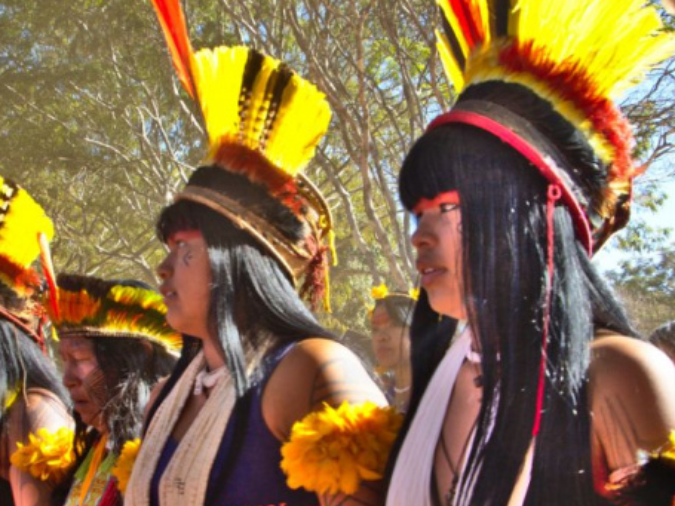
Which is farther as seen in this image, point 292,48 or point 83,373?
point 292,48

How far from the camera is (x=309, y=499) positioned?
2761 millimetres

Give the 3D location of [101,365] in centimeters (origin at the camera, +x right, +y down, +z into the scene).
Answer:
(-93, 45, 433)

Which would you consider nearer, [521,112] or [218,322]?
[521,112]

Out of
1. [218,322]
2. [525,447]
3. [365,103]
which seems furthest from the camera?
[365,103]

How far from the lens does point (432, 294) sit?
2311 mm

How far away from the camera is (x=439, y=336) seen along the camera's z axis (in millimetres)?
2649

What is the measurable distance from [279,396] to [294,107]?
3.01ft

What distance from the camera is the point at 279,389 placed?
2.90 meters

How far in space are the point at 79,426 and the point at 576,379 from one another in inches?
110

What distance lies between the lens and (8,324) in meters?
4.95

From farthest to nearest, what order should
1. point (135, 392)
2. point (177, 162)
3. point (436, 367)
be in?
1. point (177, 162)
2. point (135, 392)
3. point (436, 367)

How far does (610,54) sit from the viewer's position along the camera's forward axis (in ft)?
7.49

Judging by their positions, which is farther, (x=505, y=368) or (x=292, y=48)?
(x=292, y=48)

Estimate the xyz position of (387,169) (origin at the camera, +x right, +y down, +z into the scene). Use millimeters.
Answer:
(665, -1093, 14699)

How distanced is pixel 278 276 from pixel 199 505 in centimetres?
72

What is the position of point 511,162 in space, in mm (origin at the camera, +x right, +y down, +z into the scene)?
(348, -180, 2233)

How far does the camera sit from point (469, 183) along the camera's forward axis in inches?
89.0

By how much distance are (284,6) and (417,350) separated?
11.3 m

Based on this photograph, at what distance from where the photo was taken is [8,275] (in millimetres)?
5021

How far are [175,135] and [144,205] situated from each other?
1628 mm

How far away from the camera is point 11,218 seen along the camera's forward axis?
16.8 ft

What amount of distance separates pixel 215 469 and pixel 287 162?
955 mm
